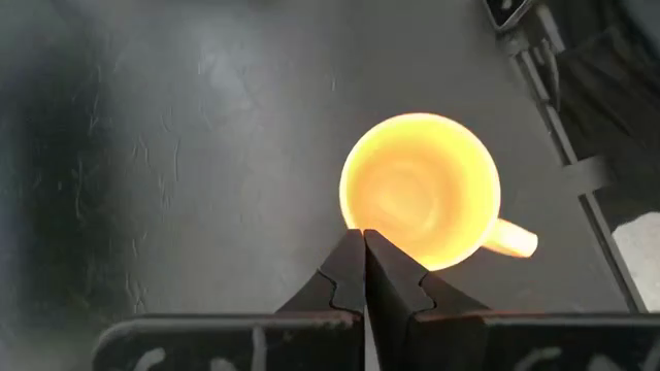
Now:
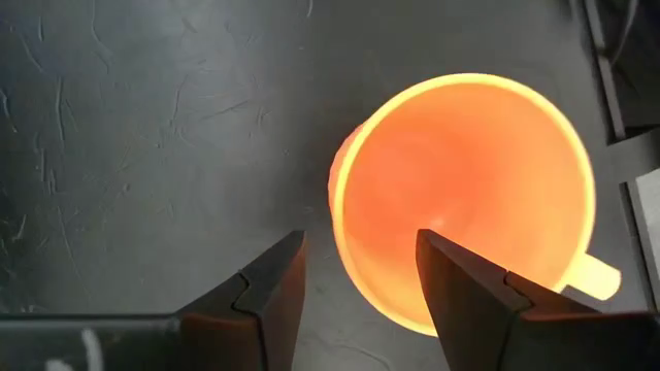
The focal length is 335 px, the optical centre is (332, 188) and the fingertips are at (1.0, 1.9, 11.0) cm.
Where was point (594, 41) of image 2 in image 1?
[540, 96]
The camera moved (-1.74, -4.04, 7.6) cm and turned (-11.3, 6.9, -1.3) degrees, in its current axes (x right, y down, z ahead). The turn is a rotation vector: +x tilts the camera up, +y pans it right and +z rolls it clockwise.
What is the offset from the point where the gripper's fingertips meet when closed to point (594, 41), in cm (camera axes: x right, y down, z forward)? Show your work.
Same point in image 1: (540, 96)
Lens distortion: small
With the camera's turn undone = (540, 96) rotated by (11.3, -6.9, 1.3) degrees = (503, 33)
Disparity in x = 503 - 594 = -91 px
Pixels from centre = 503 - 332 = 171 px
Depth = (focal length * move right - pixels from centre * move ahead) / disparity = (335 * (-1.74) - 171 * 7.6) / (-91) = (-582.9 - 1299.6) / (-91) = -1882.5 / (-91) = 20.7 cm
Right of the camera ≈ 16.4 cm
Down from the camera ≈ -9.2 cm
From the fingertips = (right, down, depth) - fingertips = (16.4, -9.2, 20.7) - (1.0, 1.9, 11.0) = (15.4, -11.1, 9.7) cm
Between the fingers? no
